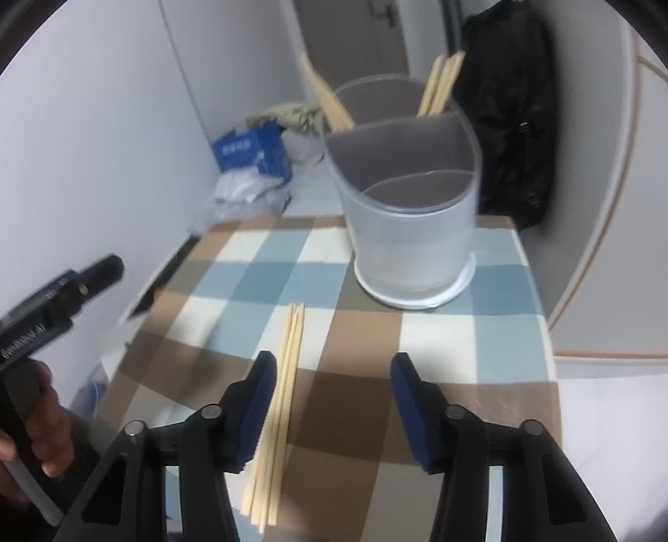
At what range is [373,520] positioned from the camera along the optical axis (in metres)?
0.114

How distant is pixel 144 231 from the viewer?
0.931m

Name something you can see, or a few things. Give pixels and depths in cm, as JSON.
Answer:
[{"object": "checked tablecloth", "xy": [498, 290], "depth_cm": 21.9}, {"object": "grey utensil holder", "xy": [409, 227], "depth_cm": 17.1}]

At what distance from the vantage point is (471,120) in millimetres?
373

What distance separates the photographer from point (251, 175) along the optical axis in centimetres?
123.5

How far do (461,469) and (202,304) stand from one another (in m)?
0.302

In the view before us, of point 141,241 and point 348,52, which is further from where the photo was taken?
point 348,52

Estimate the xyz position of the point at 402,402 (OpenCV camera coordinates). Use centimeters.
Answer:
(2.4, 4.7, 8.8)

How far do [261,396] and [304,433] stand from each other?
0.105 m

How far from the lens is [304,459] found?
0.154m

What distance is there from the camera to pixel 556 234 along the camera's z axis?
0.357 meters

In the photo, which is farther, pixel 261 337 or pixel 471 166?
pixel 261 337

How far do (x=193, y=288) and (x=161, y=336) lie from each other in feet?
0.245

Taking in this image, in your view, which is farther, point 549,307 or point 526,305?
point 549,307

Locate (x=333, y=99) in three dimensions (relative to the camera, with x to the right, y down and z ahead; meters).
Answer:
(0.000, -0.134, 0.184)

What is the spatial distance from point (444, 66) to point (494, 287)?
0.653 ft

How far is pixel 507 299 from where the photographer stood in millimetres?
209

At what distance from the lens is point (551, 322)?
0.367 metres
